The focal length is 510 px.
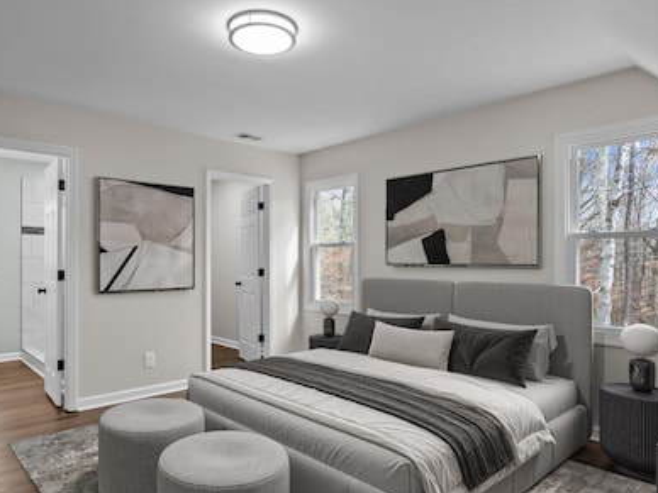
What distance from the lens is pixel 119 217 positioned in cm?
442

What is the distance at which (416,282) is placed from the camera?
444 centimetres

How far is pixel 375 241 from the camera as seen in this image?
16.6ft

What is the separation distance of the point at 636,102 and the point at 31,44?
380 centimetres

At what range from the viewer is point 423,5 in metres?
2.55

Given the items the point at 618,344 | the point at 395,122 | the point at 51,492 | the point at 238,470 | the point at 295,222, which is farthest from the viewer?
the point at 295,222

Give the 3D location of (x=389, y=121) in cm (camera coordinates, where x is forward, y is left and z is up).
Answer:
(461, -54, 114)

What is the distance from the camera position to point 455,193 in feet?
14.2

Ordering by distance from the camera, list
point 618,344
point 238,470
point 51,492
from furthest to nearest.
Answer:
point 618,344 → point 51,492 → point 238,470

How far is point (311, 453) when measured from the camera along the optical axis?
2.40m

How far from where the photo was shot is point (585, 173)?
12.0ft

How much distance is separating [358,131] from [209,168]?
61.0 inches

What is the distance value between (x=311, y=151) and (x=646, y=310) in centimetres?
368

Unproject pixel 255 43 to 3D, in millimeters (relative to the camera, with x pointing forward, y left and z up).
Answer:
(2742, 403, 1104)

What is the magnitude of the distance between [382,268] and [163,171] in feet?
7.53

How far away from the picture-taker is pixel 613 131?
3.46 metres

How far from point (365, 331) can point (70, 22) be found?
2.91 meters

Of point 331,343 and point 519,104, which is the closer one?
point 519,104

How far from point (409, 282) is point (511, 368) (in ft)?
4.74

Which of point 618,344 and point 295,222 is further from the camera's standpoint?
point 295,222

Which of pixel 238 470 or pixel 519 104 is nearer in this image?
pixel 238 470

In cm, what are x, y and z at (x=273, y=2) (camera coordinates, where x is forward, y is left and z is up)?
(251, 28, 121)

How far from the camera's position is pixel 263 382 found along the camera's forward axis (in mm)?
3120
